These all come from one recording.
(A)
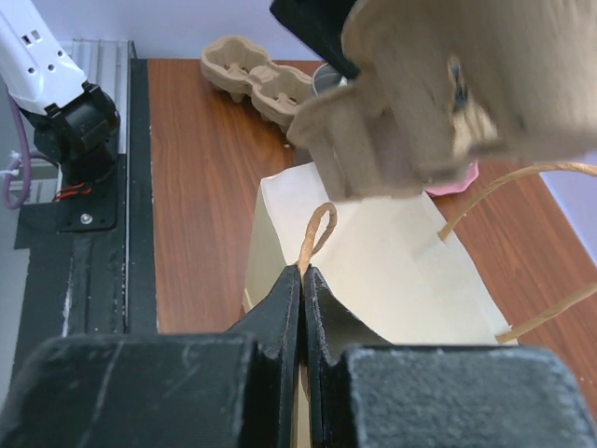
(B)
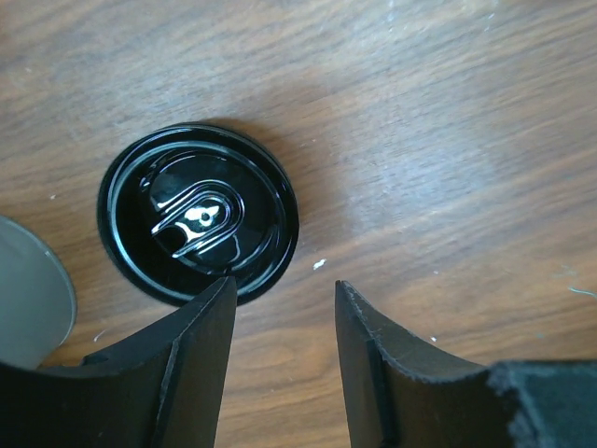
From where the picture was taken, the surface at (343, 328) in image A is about 8.4 cm away.
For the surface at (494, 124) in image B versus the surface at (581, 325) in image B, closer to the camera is the surface at (494, 124) in image B.
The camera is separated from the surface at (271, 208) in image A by 23.2 cm.
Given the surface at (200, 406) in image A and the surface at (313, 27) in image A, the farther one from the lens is the surface at (313, 27) in image A.
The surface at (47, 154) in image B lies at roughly 18.9 cm from the camera.
